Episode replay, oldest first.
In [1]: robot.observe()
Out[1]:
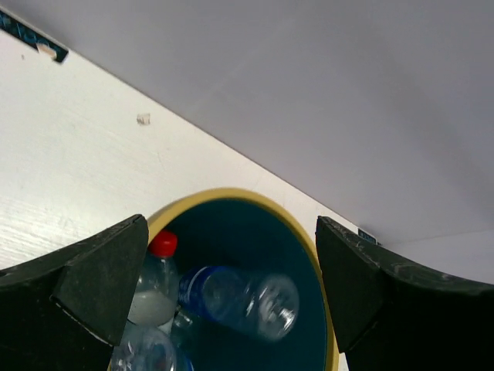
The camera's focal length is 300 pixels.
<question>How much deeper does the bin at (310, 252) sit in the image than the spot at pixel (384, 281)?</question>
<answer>258 millimetres</answer>
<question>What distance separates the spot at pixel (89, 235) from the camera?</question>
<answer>449 millimetres</answer>
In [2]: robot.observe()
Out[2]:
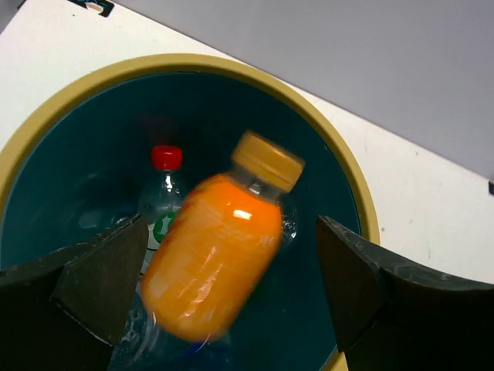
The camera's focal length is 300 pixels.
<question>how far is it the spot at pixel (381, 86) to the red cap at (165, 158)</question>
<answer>433 millimetres</answer>
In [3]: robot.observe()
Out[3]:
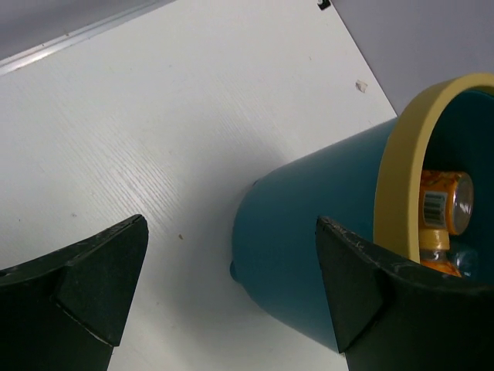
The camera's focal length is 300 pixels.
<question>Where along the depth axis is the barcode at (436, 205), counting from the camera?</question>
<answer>279 millimetres</answer>
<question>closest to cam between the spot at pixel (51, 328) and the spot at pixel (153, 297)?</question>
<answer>The spot at pixel (51, 328)</answer>
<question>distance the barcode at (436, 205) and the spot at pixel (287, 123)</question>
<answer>252 millimetres</answer>
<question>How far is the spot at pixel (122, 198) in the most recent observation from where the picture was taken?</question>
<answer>347 millimetres</answer>
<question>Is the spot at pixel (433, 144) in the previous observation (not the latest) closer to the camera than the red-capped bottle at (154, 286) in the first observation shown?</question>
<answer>No</answer>
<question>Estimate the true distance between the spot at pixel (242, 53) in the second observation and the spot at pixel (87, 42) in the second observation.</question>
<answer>261 millimetres</answer>
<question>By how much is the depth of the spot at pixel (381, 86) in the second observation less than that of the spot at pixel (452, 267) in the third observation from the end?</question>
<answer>316 millimetres</answer>
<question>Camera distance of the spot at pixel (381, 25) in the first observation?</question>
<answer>401 millimetres</answer>
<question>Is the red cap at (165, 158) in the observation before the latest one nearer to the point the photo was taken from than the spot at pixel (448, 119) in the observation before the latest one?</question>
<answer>Yes</answer>
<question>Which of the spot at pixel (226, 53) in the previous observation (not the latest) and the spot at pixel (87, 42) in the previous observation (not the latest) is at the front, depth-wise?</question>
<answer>The spot at pixel (87, 42) in the previous observation (not the latest)</answer>
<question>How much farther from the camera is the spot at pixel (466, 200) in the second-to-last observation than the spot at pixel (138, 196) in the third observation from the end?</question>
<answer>140 millimetres</answer>
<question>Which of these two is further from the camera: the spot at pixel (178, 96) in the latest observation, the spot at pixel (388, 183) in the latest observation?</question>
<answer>The spot at pixel (178, 96) in the latest observation</answer>
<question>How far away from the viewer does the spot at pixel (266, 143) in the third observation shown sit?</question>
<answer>450 millimetres</answer>
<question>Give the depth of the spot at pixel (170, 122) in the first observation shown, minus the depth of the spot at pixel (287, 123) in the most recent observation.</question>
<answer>126 millimetres</answer>
